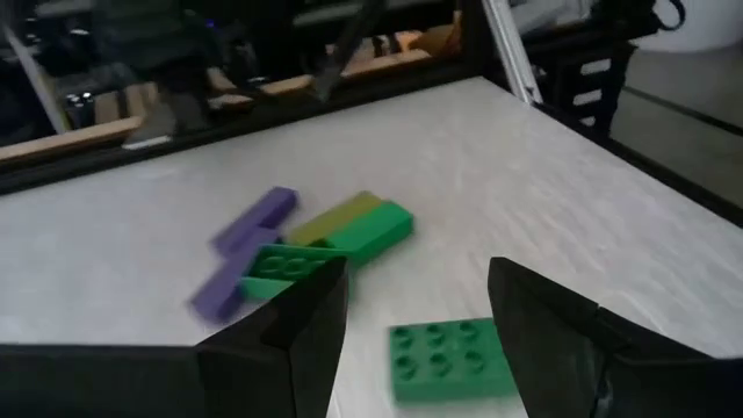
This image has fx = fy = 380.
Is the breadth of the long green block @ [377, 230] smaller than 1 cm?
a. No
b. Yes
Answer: a.
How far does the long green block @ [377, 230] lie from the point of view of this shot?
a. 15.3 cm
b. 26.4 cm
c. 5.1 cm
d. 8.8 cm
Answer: b.
